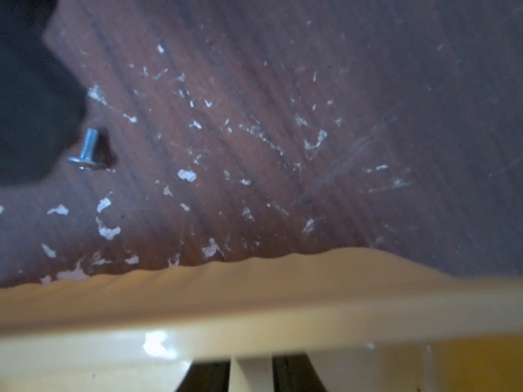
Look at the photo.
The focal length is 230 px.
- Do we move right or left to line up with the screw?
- left
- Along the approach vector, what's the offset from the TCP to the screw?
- 2.2 cm
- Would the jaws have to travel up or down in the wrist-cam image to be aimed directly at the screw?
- up
